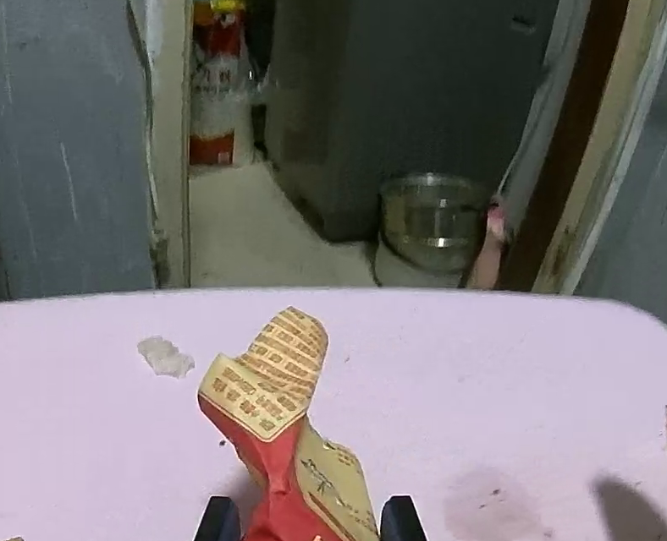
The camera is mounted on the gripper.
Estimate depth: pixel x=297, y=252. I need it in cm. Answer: Approximately 117.7 centimeters.
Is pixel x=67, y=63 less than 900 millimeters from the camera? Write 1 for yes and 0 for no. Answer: 1
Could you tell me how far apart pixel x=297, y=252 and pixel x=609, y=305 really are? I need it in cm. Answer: Approximately 92.9 centimeters.
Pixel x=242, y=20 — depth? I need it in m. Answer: Approximately 1.370 meters.
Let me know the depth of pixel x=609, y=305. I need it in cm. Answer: Approximately 28.4 centimeters.
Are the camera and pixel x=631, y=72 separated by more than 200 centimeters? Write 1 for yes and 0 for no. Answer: 0
